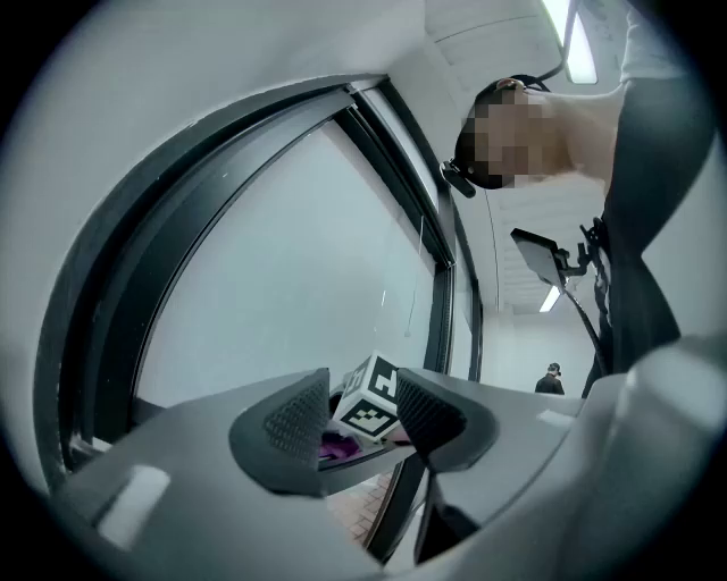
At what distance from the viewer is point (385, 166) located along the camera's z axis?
1.623 feet

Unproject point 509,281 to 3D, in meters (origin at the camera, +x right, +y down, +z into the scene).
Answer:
(2.529, -0.131, 2.465)

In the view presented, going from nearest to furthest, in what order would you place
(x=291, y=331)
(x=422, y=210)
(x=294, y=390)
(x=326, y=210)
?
1. (x=294, y=390)
2. (x=291, y=331)
3. (x=326, y=210)
4. (x=422, y=210)

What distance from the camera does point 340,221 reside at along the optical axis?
15.26 inches

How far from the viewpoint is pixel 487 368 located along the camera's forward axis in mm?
2673

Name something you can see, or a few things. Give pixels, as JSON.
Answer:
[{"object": "distant person", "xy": [551, 380]}]

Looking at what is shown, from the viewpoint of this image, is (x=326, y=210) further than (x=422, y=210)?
No

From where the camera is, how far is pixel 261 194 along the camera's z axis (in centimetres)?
24.7

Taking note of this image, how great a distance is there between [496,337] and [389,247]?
3645 mm

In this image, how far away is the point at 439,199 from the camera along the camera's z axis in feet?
4.022

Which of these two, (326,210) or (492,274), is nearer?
(326,210)

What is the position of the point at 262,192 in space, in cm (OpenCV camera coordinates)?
(-17.5, -16.9, 24.8)

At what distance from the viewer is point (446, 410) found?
2.57 inches

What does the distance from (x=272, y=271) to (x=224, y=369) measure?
16.4cm

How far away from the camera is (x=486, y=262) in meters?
2.193

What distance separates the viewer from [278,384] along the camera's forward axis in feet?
0.262

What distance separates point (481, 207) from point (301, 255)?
1.992 metres

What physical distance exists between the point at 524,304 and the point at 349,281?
13.655ft
